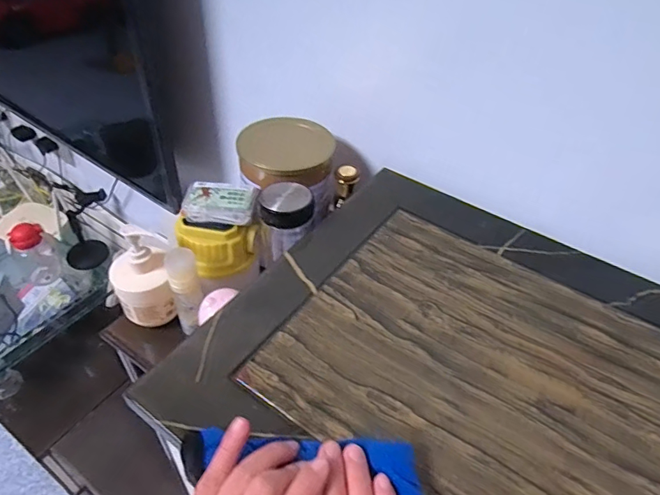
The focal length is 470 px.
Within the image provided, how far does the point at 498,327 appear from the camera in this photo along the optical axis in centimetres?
46.3

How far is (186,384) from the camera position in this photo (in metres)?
0.398

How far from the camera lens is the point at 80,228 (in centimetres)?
130.8

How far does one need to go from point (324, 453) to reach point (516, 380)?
193 mm

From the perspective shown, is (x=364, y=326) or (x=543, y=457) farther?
(x=364, y=326)

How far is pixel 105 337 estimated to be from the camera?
23.93 inches

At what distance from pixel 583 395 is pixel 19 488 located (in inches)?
61.58

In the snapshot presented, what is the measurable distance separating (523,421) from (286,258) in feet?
0.913

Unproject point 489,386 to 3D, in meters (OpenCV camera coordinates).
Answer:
(0.143, 0.124, 0.417)

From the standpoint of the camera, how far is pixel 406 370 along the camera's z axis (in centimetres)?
42.3

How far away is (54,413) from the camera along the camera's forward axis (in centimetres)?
131.8

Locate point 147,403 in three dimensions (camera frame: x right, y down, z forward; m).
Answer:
(-0.153, 0.130, 0.390)

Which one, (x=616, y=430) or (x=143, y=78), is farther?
(x=143, y=78)

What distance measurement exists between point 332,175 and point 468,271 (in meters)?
0.230

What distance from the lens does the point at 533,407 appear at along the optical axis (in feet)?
1.331

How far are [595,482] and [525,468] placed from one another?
0.053 m

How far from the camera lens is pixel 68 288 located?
4.606 feet

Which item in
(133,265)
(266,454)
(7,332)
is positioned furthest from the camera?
(7,332)

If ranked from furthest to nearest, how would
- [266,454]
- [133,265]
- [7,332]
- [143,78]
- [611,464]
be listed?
[7,332]
[143,78]
[133,265]
[611,464]
[266,454]

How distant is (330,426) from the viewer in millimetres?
383

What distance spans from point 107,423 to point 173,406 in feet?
3.082

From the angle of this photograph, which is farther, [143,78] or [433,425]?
[143,78]

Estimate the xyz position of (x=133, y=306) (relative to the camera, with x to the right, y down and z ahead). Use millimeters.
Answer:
(-242, 73, 575)
